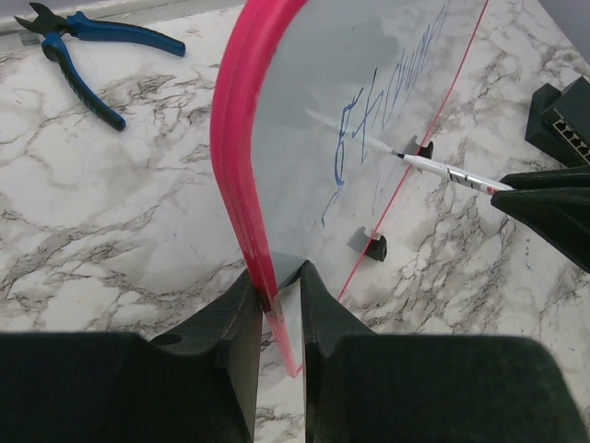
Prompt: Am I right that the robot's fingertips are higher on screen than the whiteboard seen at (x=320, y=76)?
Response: no

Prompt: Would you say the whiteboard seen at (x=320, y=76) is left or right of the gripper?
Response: right

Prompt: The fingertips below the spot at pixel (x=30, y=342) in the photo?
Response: no

